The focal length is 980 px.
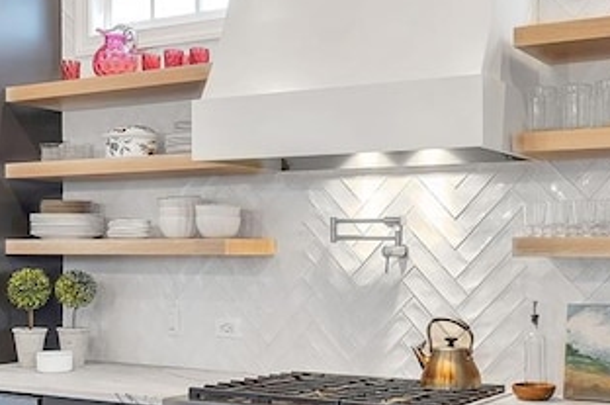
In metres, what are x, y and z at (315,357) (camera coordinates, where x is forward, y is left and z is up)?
(3.70, -0.04, -0.59)

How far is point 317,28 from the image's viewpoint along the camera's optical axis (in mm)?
3209

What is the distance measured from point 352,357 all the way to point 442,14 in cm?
133

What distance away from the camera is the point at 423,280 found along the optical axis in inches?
136

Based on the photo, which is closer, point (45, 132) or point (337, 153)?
point (337, 153)

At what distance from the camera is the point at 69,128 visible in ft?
14.6

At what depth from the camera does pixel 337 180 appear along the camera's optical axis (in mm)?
3664

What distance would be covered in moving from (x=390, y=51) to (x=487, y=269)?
829 millimetres

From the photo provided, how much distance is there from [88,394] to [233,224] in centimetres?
83

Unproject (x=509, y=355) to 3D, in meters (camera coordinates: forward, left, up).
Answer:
(3.25, -0.69, -0.52)

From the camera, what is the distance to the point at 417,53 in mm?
2953

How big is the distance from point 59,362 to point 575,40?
7.47ft

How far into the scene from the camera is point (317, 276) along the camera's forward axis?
370 cm

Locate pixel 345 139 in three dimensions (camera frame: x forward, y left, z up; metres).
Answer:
(3.03, -0.13, 0.19)

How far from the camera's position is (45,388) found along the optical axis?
3466mm

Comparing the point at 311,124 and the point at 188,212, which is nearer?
the point at 311,124

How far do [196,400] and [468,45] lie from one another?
1.37 metres

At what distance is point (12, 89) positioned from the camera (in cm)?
417

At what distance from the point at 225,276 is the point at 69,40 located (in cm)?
133

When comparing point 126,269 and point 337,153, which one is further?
point 126,269

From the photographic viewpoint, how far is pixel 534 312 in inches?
125
